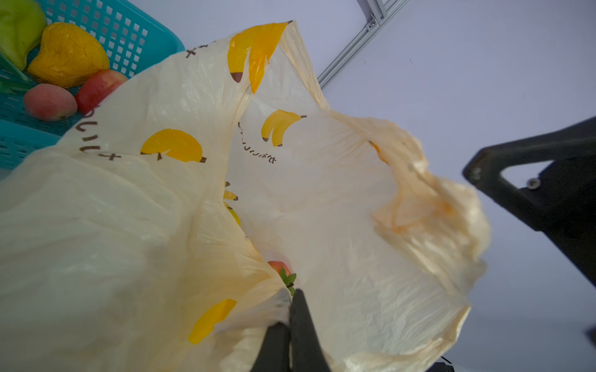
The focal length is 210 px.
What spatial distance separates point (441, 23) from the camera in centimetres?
56.6

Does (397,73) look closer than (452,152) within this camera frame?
No

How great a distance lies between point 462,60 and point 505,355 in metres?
0.71

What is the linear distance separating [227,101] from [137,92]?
52mm

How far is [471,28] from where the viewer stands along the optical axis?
532 mm

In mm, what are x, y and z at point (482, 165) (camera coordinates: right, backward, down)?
(86, -94, -7)

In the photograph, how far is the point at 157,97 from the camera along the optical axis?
128 mm

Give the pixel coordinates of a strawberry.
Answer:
(277, 267)

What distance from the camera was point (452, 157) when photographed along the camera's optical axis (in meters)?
0.57

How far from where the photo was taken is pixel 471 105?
1.771ft

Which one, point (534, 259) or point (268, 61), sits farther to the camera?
point (534, 259)

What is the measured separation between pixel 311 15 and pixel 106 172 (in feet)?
2.03

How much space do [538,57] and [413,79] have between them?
24.3 centimetres

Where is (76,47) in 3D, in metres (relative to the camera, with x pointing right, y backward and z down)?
(-0.275, -0.265, -0.162)

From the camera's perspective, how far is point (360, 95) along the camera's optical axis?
2.316ft

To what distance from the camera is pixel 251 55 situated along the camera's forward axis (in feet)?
0.48

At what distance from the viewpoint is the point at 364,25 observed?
0.66 metres

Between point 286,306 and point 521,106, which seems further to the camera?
point 521,106
